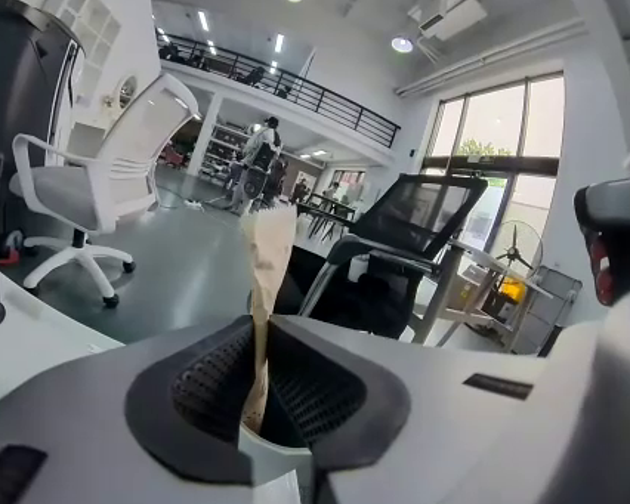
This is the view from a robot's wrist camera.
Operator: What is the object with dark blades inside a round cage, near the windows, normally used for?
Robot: Blowing air to cool people or a room.
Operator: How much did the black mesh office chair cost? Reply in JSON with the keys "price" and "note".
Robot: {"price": null, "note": "The photo can't show what the chair cost."}
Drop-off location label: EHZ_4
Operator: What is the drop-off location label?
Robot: EHZ_4
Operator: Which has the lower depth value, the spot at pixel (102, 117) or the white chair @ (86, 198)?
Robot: Closer: the white chair @ (86, 198)
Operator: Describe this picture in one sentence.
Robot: A wide-angle view of a bright indoor workspace with office chairs, a railed upper level and tall windows, with a crumpled, pale paper-like item held up close at the front.
